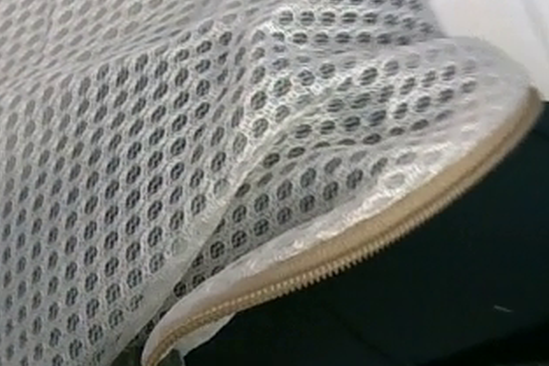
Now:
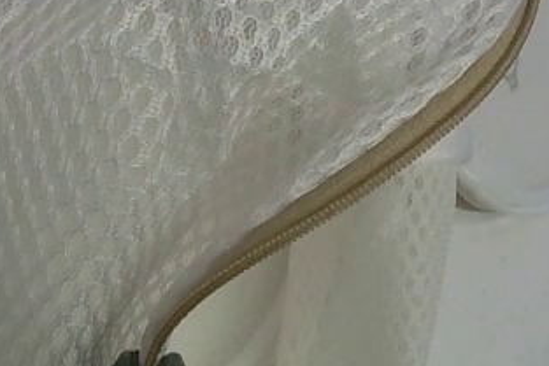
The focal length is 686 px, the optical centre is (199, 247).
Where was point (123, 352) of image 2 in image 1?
moved
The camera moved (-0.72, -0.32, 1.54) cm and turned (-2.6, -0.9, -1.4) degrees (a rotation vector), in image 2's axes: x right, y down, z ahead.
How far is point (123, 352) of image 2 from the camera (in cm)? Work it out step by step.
Same point in image 1: it moved, so can't triangulate
Depth by eye ~ 13.8 cm
